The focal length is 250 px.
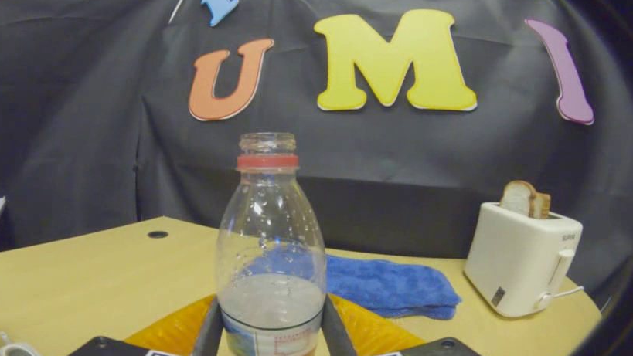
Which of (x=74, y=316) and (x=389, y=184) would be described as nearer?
(x=74, y=316)

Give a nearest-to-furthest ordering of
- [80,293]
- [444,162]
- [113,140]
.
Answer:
[80,293]
[444,162]
[113,140]

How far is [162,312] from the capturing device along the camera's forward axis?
23.6 cm

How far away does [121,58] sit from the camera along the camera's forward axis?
0.685 metres

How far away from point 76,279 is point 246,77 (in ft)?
2.333

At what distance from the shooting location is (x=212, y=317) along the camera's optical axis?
0.099 m

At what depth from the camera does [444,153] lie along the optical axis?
1.690 ft

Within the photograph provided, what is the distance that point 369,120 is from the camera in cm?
57.9

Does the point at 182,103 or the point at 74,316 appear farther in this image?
the point at 182,103

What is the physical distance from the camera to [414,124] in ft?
1.768

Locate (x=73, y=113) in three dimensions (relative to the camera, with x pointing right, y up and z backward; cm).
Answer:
(-92.2, 34.5, -62.7)

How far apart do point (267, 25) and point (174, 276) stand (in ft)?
2.670

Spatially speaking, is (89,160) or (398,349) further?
(89,160)

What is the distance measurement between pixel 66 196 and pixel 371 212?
1.043m

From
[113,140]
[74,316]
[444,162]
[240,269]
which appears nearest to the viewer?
[240,269]

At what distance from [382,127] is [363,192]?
175 millimetres

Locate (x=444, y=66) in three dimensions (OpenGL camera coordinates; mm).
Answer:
(312, 303, -497)

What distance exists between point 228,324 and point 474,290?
43.6cm

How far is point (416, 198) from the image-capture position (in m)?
0.544

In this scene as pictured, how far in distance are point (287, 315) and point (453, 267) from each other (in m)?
0.505

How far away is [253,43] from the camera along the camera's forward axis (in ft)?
2.193

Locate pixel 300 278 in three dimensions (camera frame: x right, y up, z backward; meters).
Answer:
(-0.006, -0.051, -0.107)

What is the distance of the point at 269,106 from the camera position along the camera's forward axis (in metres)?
0.650
